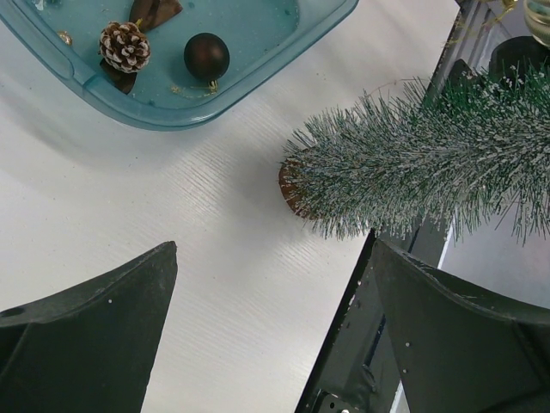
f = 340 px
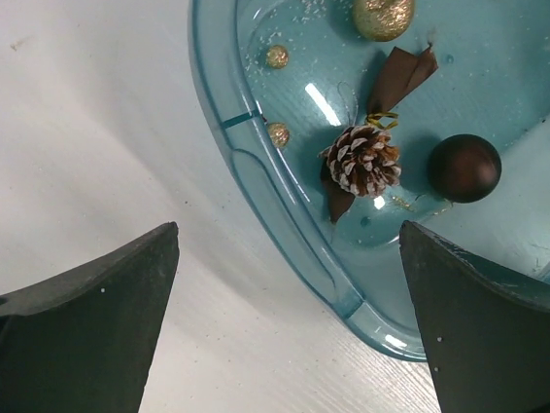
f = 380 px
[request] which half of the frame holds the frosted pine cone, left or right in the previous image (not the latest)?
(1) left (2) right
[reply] (1)
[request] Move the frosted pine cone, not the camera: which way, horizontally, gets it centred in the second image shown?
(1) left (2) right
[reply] (1)
